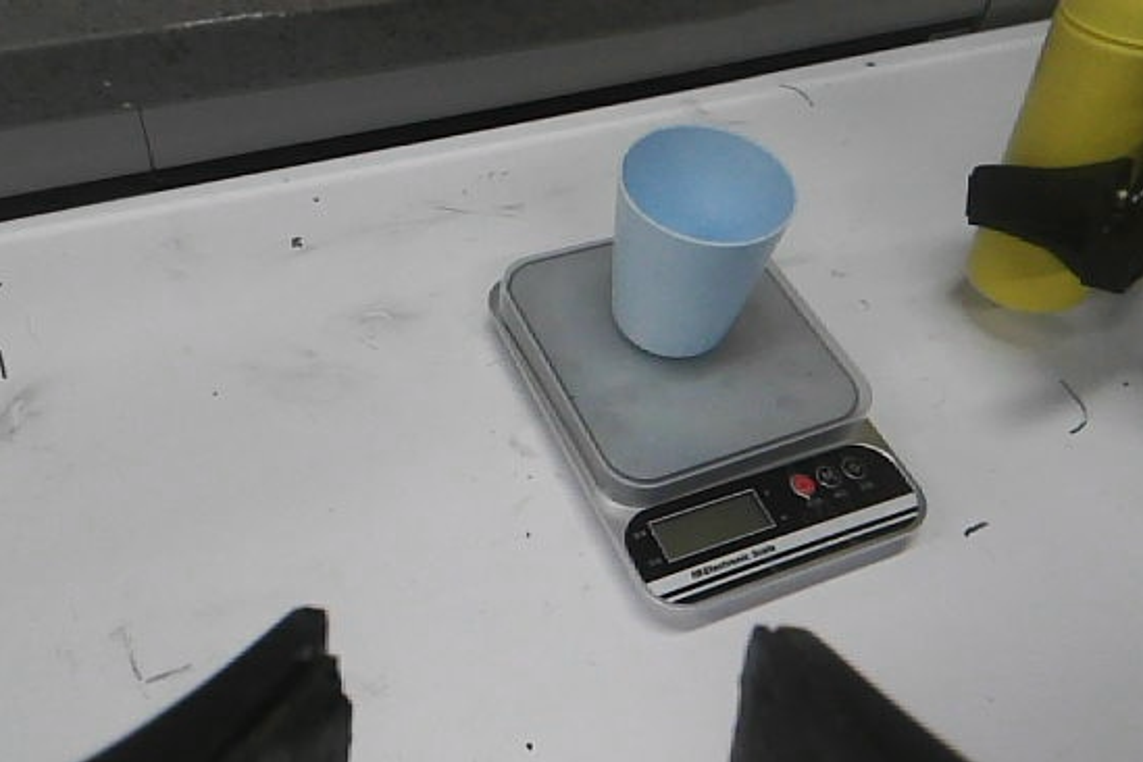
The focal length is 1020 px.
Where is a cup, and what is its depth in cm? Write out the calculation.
Pixel: (702, 196)
Opposite edges: (631, 340), (734, 134)
Apparent size = sqrt((734 - 631)^2 + (340 - 134)^2) = 230 px
True size: about 10.0 cm
Distance from the camera = focal length * true size / apparent size = 1020 * 10.0 / 230 = 44.3 cm
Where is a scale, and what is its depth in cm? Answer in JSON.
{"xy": [735, 467], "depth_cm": 45.7}
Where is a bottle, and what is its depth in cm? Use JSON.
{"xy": [1119, 61], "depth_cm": 45.0}
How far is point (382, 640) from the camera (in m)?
0.42
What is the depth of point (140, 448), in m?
0.46
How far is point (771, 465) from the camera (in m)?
0.47
